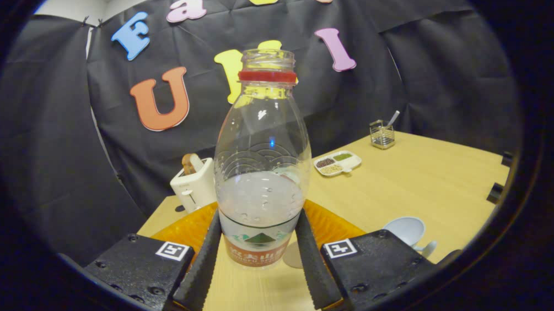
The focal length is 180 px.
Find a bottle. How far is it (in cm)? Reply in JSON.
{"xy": [262, 151], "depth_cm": 9.1}
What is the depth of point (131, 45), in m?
0.638
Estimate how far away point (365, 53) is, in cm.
69.2
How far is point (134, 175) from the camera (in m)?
0.788
